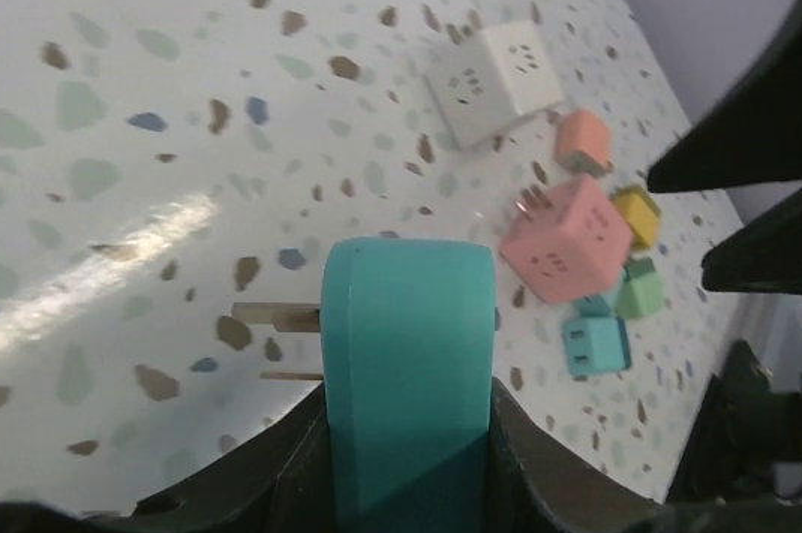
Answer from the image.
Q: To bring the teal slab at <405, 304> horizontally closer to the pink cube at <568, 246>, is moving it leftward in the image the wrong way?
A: Yes.
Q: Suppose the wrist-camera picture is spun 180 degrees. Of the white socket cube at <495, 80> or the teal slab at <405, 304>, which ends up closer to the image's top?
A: The teal slab.
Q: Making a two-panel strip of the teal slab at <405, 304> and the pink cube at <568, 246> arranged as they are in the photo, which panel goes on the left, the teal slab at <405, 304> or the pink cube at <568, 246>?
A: The teal slab.
